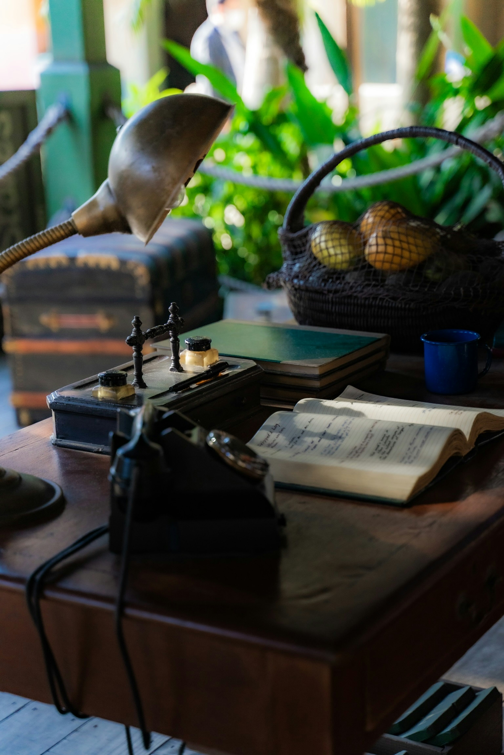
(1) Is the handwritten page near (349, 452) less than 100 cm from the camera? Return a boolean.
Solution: false
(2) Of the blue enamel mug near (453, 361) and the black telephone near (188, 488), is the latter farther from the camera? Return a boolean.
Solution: false
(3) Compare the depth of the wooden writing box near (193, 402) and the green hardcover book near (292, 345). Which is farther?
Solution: the green hardcover book
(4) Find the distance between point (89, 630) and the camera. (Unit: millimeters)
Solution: 1281 mm
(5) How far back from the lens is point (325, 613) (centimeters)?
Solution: 123.1 cm
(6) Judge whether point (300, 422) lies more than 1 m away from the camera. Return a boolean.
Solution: true
